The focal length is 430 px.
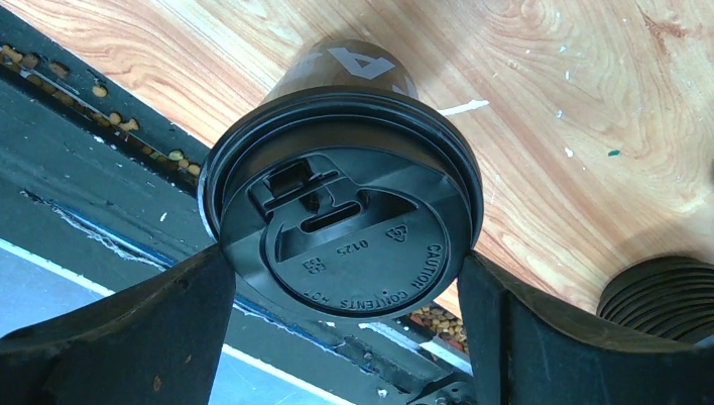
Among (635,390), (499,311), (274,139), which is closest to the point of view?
(635,390)

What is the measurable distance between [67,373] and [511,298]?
0.08 metres

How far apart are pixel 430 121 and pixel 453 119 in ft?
0.38

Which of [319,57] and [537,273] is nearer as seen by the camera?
[319,57]

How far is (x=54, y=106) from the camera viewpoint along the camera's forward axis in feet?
0.77

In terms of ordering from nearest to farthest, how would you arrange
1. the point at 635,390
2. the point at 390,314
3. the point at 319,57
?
the point at 635,390, the point at 390,314, the point at 319,57

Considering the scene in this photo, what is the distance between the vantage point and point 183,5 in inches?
7.73

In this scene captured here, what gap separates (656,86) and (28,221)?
37.3cm

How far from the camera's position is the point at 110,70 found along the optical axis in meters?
0.22

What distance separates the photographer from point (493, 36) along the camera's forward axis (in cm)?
20.1

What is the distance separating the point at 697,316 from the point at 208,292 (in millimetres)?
267

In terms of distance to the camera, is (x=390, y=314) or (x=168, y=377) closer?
(x=168, y=377)

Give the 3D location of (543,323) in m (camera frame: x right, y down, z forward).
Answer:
(0.034, 0.022, 0.079)

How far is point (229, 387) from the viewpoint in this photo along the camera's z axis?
15.98 inches

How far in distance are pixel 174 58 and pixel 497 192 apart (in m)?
0.19

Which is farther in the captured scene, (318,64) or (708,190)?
(708,190)

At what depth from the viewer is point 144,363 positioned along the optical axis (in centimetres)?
8.7

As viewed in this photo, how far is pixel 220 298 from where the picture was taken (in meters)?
0.13

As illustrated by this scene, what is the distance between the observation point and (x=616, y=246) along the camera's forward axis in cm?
28.3

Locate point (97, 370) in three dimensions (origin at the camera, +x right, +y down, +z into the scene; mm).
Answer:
(-43, 28, 72)

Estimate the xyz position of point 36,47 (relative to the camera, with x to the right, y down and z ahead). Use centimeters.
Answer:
(-17.1, -8.3, 23.1)

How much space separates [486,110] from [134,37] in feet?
0.58

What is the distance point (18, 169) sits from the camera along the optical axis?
254mm
